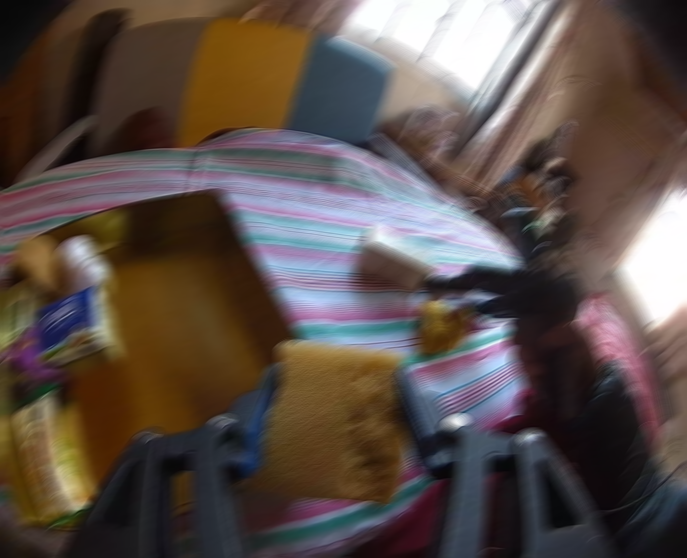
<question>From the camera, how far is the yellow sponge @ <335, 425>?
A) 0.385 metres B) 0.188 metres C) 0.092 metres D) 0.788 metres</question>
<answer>C) 0.092 metres</answer>
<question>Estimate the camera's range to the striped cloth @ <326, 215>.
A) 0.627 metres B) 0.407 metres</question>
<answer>B) 0.407 metres</answer>
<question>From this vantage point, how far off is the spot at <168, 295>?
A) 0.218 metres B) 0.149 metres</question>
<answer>A) 0.218 metres</answer>
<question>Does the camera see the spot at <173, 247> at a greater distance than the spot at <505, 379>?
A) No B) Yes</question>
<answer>A) No</answer>
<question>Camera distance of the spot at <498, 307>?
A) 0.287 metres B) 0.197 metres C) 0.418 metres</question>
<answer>A) 0.287 metres</answer>
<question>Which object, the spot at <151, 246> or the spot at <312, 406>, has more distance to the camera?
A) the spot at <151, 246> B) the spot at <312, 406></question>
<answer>A) the spot at <151, 246></answer>
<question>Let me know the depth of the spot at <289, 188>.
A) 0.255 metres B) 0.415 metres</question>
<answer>B) 0.415 metres</answer>
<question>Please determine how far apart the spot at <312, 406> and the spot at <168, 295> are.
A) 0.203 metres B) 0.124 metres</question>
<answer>A) 0.203 metres</answer>
